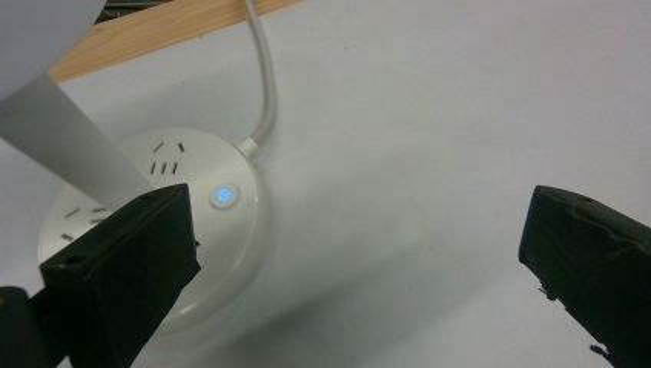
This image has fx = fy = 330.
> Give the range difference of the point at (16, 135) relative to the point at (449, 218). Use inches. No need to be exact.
about -4 inches
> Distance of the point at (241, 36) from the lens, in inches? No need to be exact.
about 11 inches
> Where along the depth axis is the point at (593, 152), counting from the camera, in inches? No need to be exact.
about 9 inches
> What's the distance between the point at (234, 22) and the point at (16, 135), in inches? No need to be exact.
about 10 inches
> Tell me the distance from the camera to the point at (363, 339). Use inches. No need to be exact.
about 7 inches
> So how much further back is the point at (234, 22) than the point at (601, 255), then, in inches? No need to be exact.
about 10 inches
